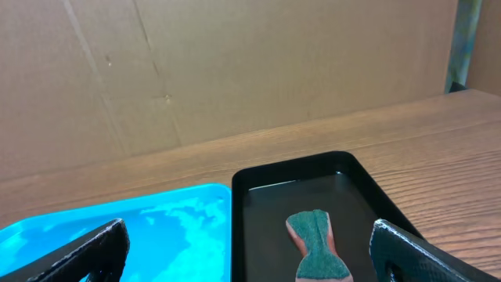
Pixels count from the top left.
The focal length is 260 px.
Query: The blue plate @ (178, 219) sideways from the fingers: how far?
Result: Left 10.9 cm.
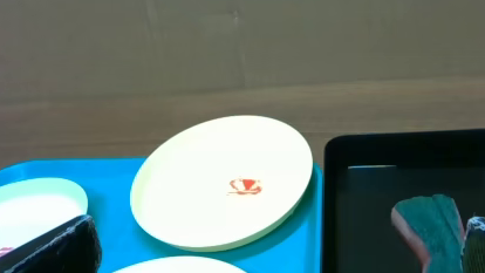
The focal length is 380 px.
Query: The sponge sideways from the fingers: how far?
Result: Right 11.5 cm.
